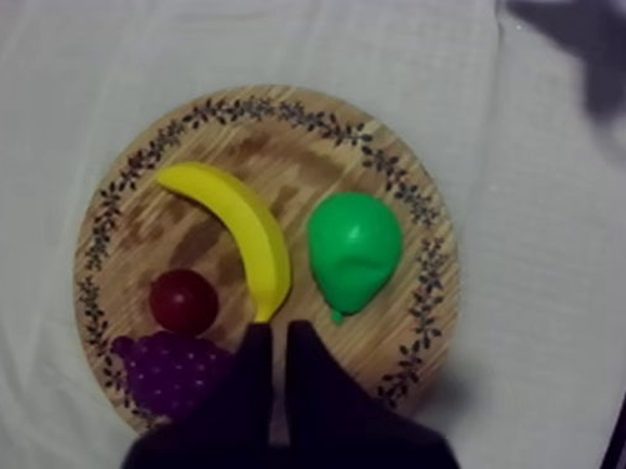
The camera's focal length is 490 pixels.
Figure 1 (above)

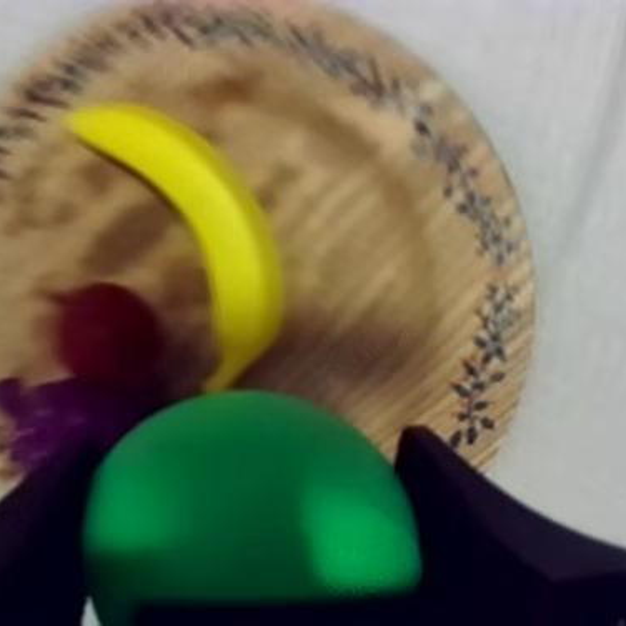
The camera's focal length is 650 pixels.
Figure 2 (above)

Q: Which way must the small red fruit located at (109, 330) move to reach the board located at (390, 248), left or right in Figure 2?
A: Right
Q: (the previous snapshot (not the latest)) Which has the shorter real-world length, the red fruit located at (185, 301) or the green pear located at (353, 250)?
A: The red fruit
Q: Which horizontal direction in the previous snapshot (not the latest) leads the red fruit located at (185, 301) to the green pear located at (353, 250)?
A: Right
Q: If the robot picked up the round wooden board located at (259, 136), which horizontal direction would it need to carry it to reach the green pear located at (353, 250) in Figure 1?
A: Right
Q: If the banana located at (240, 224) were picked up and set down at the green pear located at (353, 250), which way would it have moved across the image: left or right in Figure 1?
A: Right
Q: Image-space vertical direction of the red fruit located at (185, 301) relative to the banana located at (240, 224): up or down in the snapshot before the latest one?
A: Down
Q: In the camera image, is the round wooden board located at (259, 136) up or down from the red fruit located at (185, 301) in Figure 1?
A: Up
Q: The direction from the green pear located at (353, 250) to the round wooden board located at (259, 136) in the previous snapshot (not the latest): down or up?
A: Up
